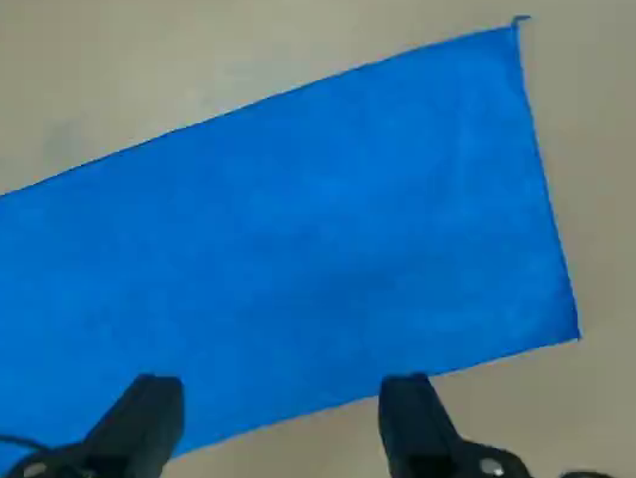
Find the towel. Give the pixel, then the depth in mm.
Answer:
[264,234], 485 mm

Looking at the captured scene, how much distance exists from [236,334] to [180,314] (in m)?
0.06

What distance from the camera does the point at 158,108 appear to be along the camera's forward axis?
462 millimetres

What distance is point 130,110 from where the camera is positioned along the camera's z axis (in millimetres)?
461

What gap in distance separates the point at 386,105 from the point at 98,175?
0.30m

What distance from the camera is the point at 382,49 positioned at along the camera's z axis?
17.87 inches

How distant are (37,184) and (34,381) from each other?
0.731ft

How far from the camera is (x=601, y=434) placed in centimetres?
54.0

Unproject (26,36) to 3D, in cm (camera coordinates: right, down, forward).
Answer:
(-28.5, -19.8, 44.5)

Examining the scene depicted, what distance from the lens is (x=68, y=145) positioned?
46.7cm

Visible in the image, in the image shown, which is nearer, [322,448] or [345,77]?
[345,77]

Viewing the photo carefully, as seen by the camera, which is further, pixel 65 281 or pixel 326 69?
pixel 65 281

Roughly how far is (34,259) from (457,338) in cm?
46.7

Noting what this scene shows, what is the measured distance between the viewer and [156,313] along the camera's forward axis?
500mm

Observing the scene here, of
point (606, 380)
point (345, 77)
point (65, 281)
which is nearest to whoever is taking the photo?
point (345, 77)

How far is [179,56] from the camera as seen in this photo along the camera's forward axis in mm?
452

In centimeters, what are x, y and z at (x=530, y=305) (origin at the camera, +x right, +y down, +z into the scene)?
(23.3, 7.3, 50.6)

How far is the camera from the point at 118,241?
48.4 centimetres
